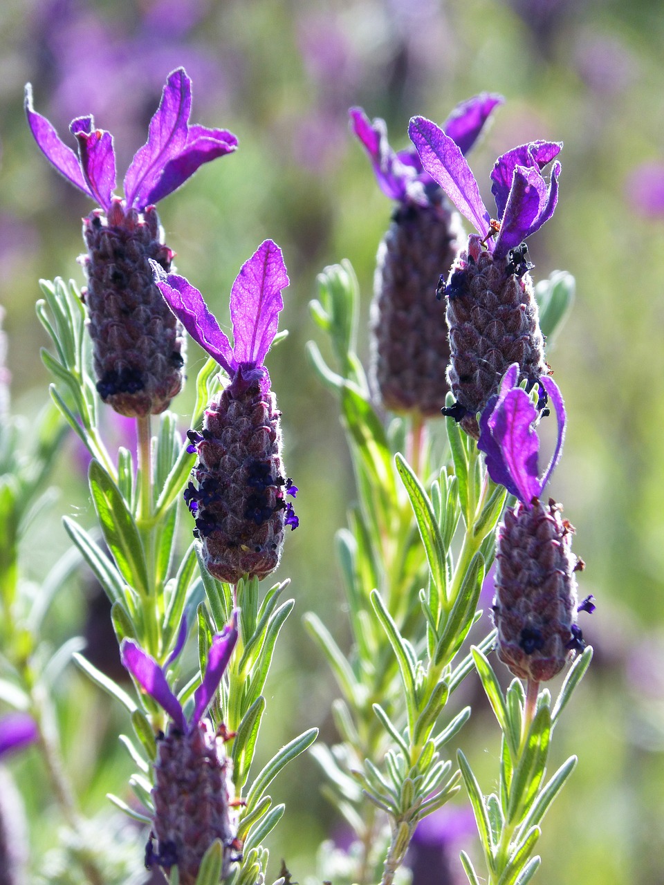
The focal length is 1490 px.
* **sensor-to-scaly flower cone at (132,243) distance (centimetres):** 20.4
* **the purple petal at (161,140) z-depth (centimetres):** 20.3
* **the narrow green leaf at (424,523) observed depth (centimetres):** 20.1
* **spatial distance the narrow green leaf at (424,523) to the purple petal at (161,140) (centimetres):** 6.3
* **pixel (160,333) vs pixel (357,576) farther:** pixel (357,576)
